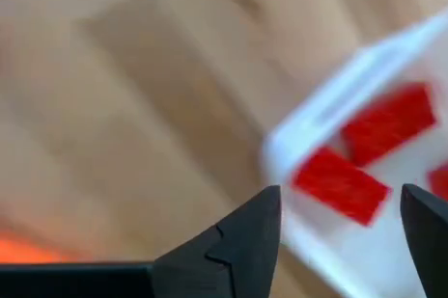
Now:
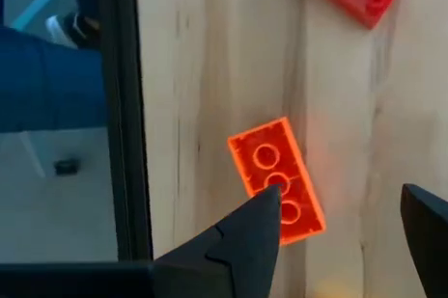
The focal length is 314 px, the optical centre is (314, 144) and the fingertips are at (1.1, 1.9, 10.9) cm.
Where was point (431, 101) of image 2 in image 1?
[103, 106]
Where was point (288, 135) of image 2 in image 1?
out of view
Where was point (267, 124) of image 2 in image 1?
out of view
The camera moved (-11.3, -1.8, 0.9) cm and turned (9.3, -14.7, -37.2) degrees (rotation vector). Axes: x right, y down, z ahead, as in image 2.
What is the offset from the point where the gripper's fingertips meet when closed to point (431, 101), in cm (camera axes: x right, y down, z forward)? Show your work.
Match in image 1: (103, 106)
Lens distortion: small
Without the rotation = (103, 106) rotated by (-9.3, 14.7, 37.2) degrees = (244, 75)
Disparity in x = 244 − 431 = -187 px
Pixels from centre = 244 − 314 = -70 px
Depth = (focal length × move right − pixels from centre × move ahead) ÷ disparity = (314 × (-11.3) − (-70) × 0.9) ÷ (-187) = (-3548.2 − (-63)) ÷ (-187) = -3485.2 ÷ (-187) = 18.6 cm
Right of the camera = (x − centre x) × depth ÷ focal length = (431 − 314) × 18.6 ÷ 314 = 6.9 cm
Down from the camera = (y − centre y) × depth ÷ focal length = (101 − 144) × 18.6 ÷ 314 = -2.5 cm
From the fingertips = (right, down, depth) − fingertips = (6.9, -2.5, 18.6) − (1.1, 1.9, 10.9) = (5.8, -4.4, 7.7) cm
Between the fingers? no
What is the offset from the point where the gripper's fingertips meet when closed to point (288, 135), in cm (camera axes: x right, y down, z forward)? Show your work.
Match in image 1: out of view, so can't triangulate
Depth ≈ 15.8 cm
Right of the camera = (x − centre x) × depth ÷ focal length = (288 − 314) × 15.8 ÷ 314 = -1.3 cm
Down from the camera = (y − centre y) × depth ÷ focal length = (135 − 144) × 15.8 ÷ 314 = -0.5 cm
From the fingertips = (right, down, depth) − fingertips = (-1.3, -0.5, 15.8) − (1.1, 1.9, 10.9) = (-2.4, -2.4, 4.9) cm
Between the fingers? no
